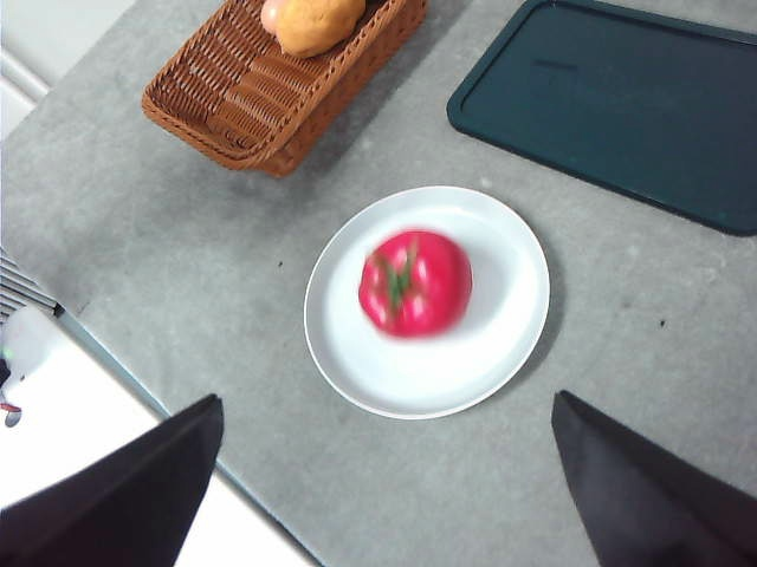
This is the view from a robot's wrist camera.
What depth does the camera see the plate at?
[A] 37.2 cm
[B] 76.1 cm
[A] 37.2 cm
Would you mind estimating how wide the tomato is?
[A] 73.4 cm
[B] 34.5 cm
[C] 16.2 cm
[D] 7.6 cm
[D] 7.6 cm
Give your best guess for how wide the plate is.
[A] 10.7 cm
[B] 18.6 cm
[B] 18.6 cm
